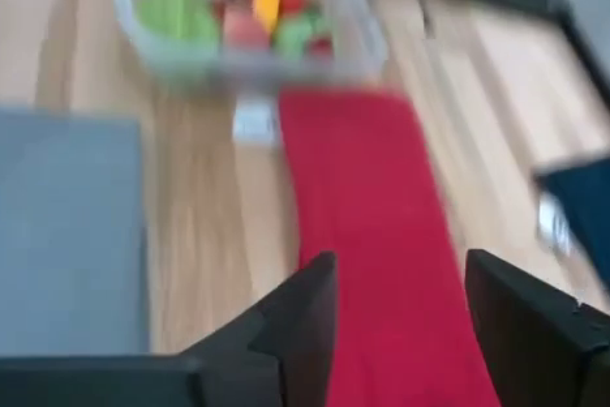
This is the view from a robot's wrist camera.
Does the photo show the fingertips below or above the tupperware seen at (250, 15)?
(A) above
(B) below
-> B
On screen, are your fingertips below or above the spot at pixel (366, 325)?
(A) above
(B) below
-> A
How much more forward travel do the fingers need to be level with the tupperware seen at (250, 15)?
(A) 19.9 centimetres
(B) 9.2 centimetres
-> A
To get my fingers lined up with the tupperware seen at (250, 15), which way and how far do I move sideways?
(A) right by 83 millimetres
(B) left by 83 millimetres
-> B
